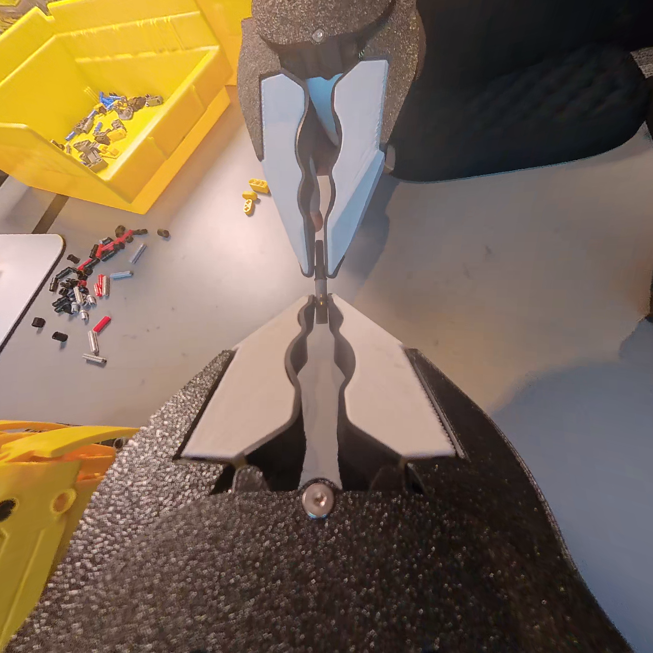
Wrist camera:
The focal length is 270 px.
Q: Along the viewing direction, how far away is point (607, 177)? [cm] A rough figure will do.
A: Around 18 cm.
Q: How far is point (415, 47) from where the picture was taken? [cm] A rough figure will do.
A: Around 12 cm.
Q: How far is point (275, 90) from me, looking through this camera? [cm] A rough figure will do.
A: Around 14 cm.
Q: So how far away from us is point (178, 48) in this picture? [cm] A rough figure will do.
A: Around 32 cm.
